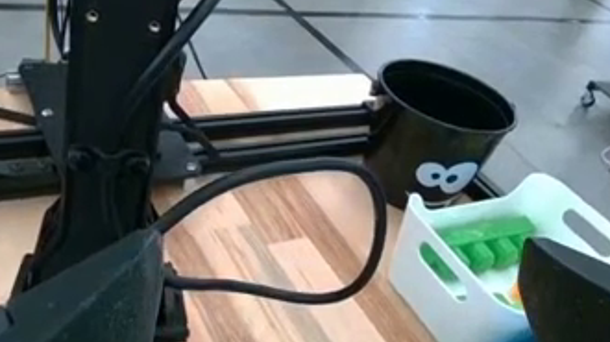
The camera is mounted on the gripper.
Kindly provide the distance between pixel 193,259 and pixel 294,224. Measure in millimeters. Answer: roughly 112 millimeters
Is pixel 605,8 at less than 12000 millimeters from the camera? Reply YES or NO. Answer: YES
which one is more distant pixel 254,163 or pixel 24,215 Answer: pixel 254,163
Please tell me whether pixel 368,24 or pixel 590,26 is farther from the camera. Answer: pixel 590,26
